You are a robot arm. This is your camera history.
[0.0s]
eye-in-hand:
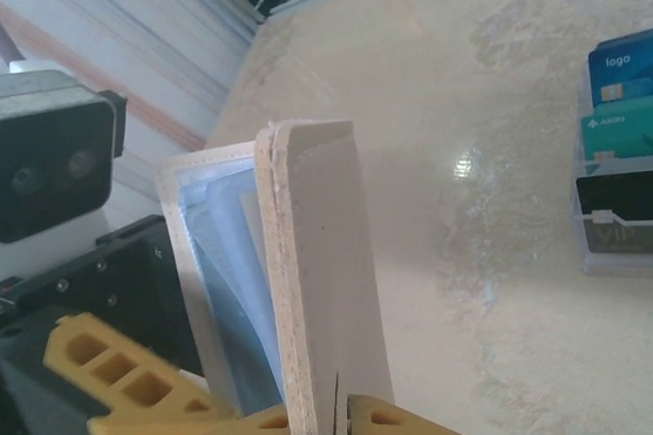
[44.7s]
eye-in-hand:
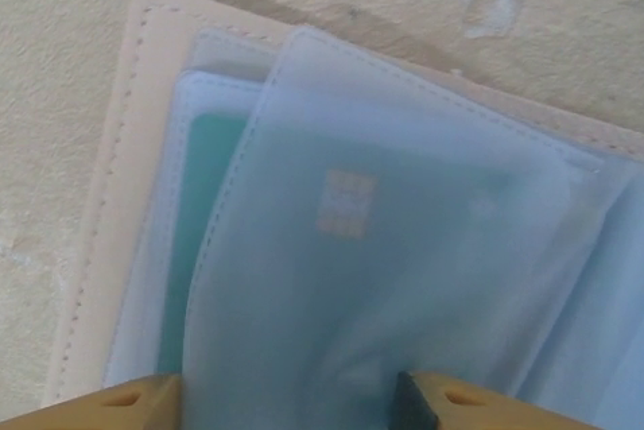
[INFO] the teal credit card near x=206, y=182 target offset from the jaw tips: left by 1.6 centimeters, up by 3.2 centimeters and forward by 2.0 centimeters
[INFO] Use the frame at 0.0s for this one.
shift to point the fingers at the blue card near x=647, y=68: right by 17.7 centimeters and up by 4.9 centimeters
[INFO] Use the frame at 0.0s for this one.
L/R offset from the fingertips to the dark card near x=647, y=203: right by 17.3 centimeters
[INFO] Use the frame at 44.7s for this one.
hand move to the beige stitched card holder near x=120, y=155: left by 3.4 centimeters, up by 3.5 centimeters and forward by 2.8 centimeters
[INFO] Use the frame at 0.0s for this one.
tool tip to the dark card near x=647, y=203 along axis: 17.1 centimeters
